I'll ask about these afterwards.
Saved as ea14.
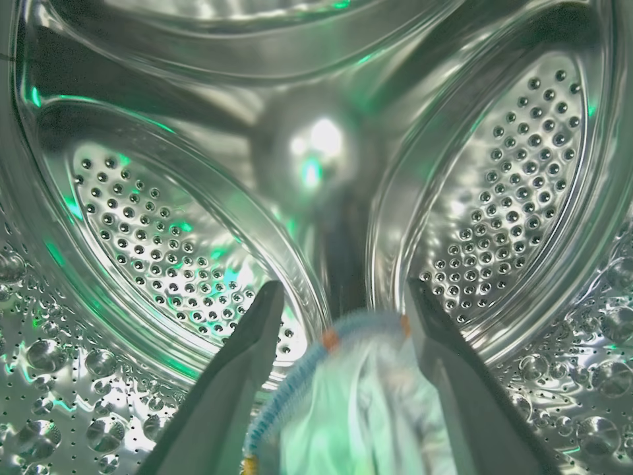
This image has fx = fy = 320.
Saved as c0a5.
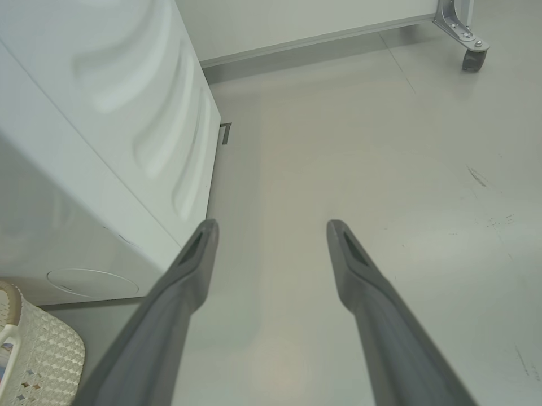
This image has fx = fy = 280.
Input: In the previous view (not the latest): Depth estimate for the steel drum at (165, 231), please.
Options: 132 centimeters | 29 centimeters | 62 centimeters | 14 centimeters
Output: 29 centimeters
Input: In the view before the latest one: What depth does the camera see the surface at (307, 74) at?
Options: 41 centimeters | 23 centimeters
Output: 23 centimeters
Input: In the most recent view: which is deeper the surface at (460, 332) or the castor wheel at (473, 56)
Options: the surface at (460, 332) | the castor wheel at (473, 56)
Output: the castor wheel at (473, 56)
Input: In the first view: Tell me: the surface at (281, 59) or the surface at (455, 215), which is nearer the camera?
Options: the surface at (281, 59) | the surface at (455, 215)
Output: the surface at (281, 59)
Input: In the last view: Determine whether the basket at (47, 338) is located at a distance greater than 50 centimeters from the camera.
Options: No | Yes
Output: No
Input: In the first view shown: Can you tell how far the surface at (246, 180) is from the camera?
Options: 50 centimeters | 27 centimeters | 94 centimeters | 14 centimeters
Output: 27 centimeters
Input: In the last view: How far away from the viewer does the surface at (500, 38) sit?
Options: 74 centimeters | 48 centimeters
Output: 74 centimeters
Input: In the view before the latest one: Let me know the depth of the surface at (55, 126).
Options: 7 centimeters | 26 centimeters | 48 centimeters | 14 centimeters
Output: 26 centimeters
